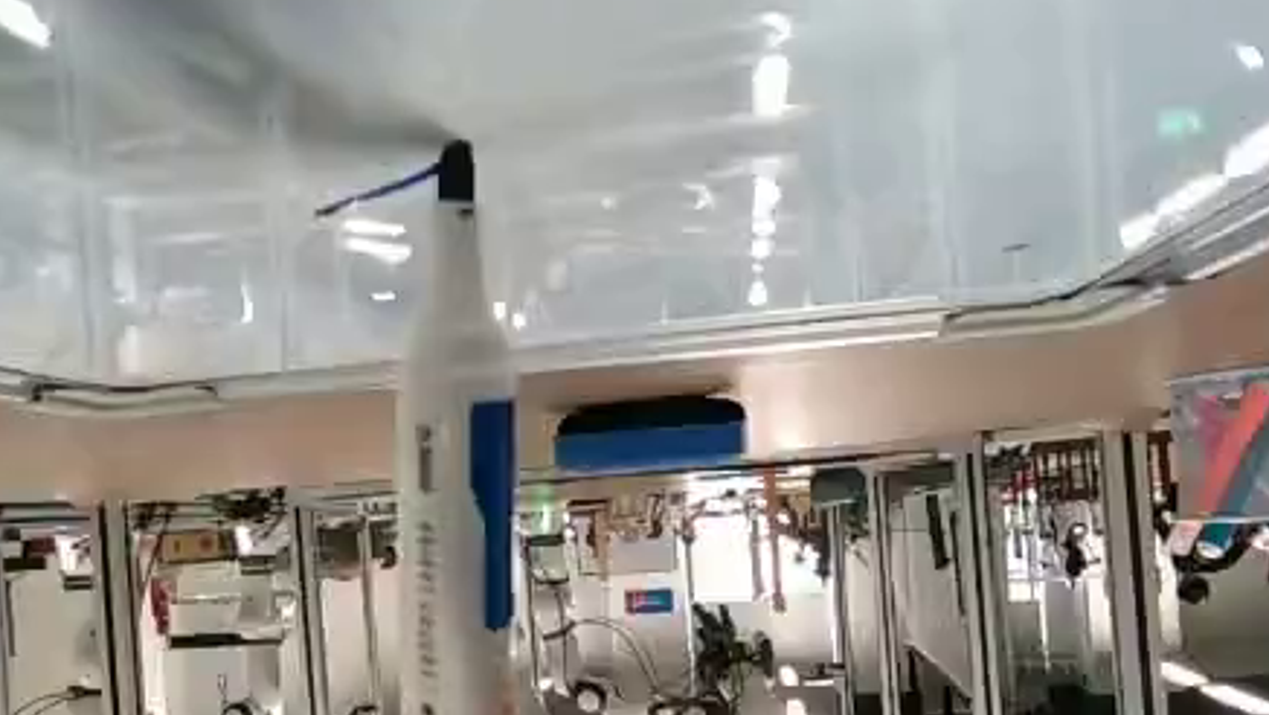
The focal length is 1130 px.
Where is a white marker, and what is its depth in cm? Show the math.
Position in the image: (457, 379)
Endpoints: (402, 664), (506, 664)
Span in pixels = 506 - 402 = 104 px
Physical span: about 1.3 cm
Distance = focal length * physical span / span in pixels = 1130 * 1.3 / 104 = 14.1 cm
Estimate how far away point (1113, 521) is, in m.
1.149
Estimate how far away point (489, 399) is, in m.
0.131
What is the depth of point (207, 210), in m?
0.161
